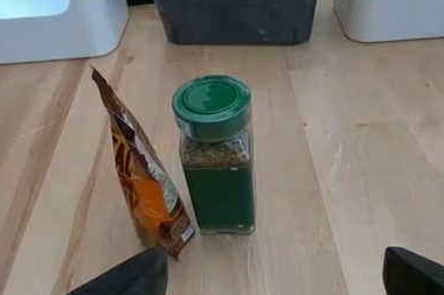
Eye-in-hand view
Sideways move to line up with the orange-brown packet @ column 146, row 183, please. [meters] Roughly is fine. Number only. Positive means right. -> -0.06
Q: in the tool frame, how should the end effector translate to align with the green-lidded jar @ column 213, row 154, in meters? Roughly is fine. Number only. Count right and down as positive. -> (-0.03, +0.00)
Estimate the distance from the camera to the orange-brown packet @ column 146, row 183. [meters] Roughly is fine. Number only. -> 0.21
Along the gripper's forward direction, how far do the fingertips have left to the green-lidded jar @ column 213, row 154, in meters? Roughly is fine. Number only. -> 0.12
